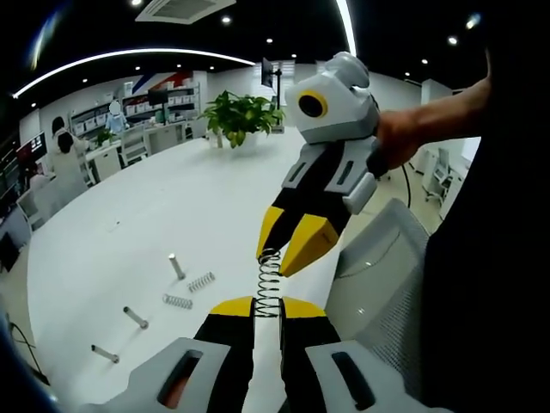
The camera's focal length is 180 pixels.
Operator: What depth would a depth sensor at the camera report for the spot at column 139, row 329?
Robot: approximately 19.4 cm
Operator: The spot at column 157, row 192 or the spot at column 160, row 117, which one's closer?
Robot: the spot at column 157, row 192
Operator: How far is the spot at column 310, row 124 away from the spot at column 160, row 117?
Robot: approximately 430.3 cm
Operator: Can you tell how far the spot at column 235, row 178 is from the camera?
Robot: approximately 64.3 cm
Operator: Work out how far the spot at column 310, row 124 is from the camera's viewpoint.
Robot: approximately 15.3 cm
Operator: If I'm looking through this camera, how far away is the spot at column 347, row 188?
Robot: approximately 11.9 cm
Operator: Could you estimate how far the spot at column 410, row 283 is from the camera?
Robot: approximately 17.4 cm
